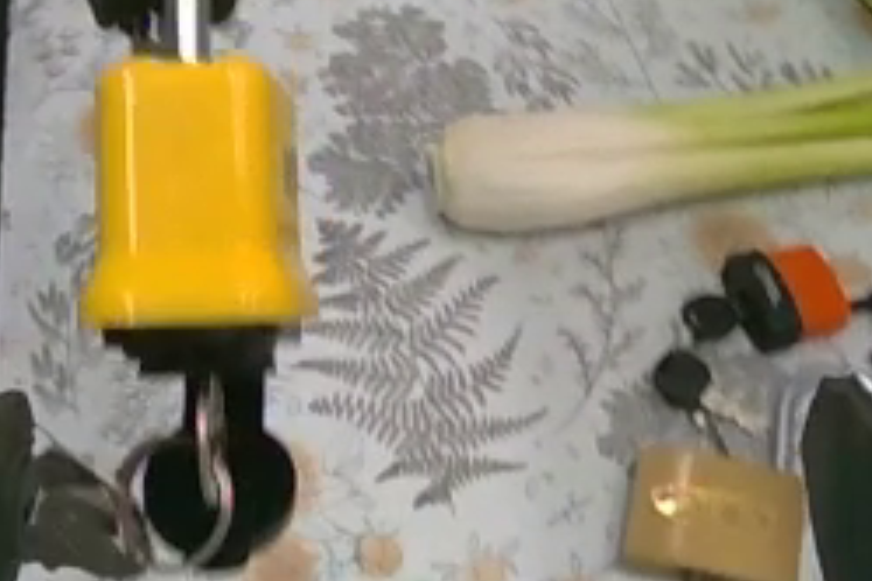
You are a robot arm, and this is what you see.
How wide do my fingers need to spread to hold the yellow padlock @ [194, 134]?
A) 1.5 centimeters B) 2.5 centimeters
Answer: B
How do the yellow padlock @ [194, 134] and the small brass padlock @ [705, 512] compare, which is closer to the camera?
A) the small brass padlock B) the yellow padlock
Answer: B
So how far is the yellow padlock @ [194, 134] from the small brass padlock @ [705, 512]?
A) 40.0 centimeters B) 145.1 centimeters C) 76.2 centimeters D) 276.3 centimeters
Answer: A
